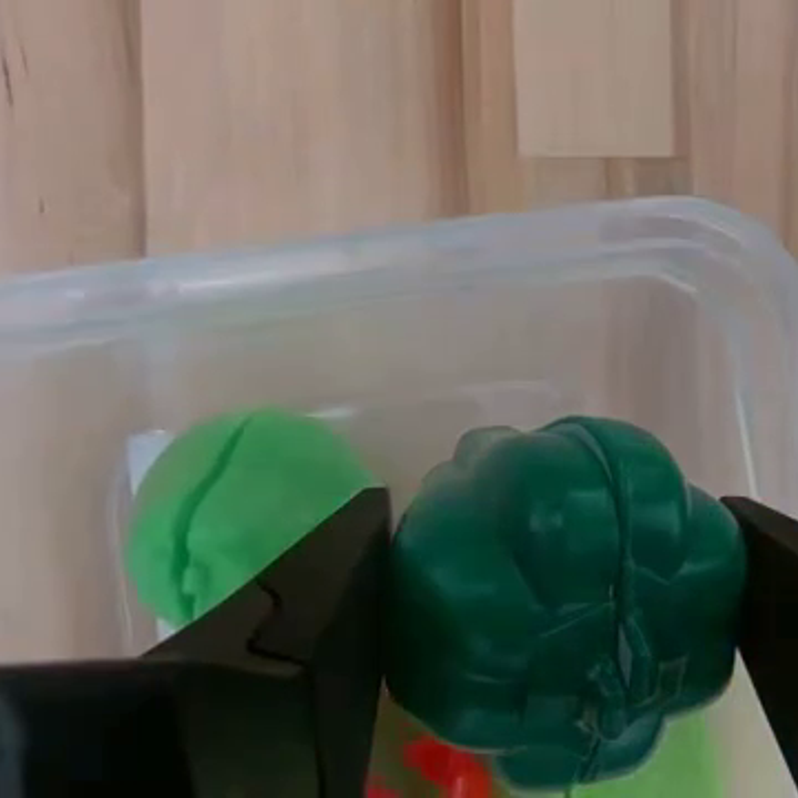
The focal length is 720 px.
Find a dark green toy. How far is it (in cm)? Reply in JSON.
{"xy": [573, 561], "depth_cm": 7.8}
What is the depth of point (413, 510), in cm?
8.9
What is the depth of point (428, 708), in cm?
8.1
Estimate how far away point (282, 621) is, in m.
0.067
